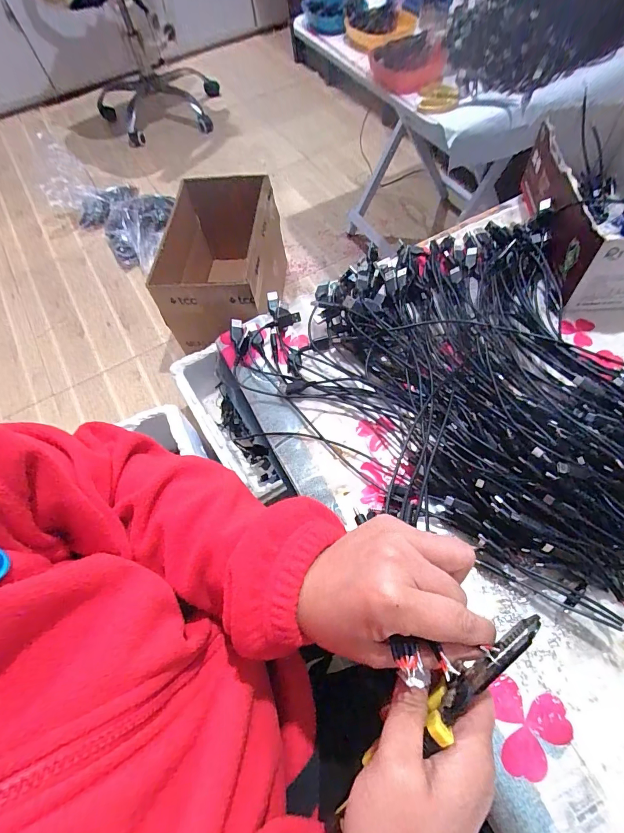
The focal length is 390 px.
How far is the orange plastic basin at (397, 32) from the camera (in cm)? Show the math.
Edges: (345, 35), (417, 24)
Physical size ~ 15.5 cm
Size in the image = sqrt((417 - 345)**2 + (35 - 24)**2) = 73 px
Depth = focal length * physical size / size in the image = 390 * 15.5 / 73 = 82.8 cm
